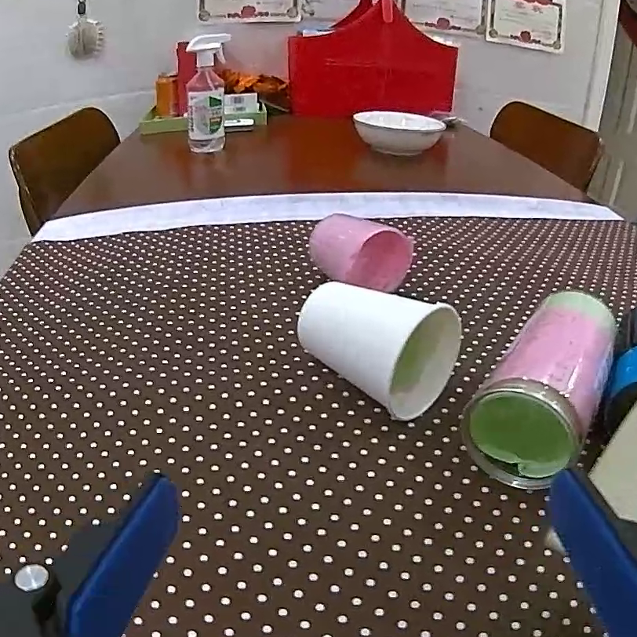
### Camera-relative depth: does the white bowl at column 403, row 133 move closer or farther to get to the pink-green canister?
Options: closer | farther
closer

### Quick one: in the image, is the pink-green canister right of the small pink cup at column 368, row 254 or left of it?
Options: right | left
right

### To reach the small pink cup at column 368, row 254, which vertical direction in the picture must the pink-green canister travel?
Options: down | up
up

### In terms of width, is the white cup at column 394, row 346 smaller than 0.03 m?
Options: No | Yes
No

